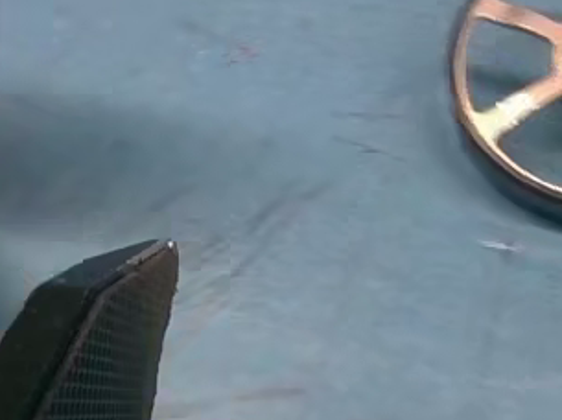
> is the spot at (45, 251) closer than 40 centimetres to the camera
Yes.
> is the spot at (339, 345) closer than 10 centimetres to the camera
No.
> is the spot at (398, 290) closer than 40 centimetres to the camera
Yes.
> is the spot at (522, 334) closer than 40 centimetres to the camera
Yes.
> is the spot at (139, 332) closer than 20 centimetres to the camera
Yes.
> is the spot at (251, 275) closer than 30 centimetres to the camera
Yes.
